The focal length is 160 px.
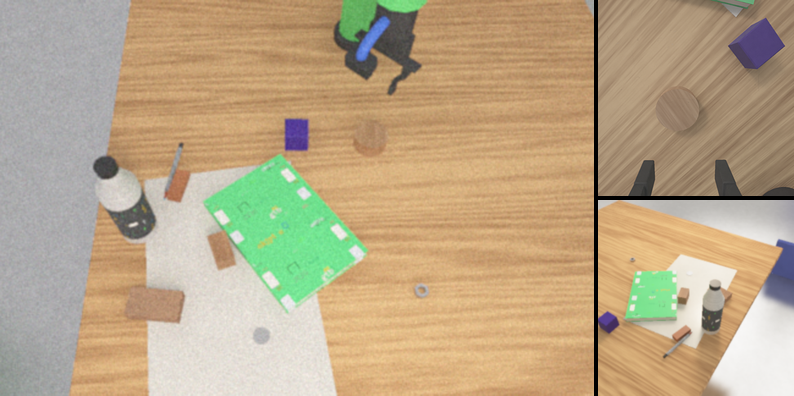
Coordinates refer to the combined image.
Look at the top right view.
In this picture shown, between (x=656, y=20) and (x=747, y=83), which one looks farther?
(x=747, y=83)

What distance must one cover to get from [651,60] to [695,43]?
0.221 feet

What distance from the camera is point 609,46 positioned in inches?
8.24

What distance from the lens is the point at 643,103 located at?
232mm

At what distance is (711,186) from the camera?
0.277m

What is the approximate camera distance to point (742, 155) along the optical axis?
0.879 feet

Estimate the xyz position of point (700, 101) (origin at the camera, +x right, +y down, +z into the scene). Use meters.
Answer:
(0.007, 0.005, 0.240)

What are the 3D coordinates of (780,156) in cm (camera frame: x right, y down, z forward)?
(14.3, 10.0, 27.5)

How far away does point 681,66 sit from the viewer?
8.87 inches

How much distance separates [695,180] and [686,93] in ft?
0.535

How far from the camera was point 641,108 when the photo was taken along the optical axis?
9.20 inches

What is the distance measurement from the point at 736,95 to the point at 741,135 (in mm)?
67

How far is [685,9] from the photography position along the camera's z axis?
209 mm

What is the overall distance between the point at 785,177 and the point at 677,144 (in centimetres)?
20.2

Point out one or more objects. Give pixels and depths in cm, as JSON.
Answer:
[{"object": "cube", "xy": [756, 45], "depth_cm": 18.8}, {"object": "cylinder", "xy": [677, 108], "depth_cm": 21.1}]

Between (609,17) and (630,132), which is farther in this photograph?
(630,132)

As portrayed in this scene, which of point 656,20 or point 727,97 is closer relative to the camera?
point 656,20

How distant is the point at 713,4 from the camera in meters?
0.211
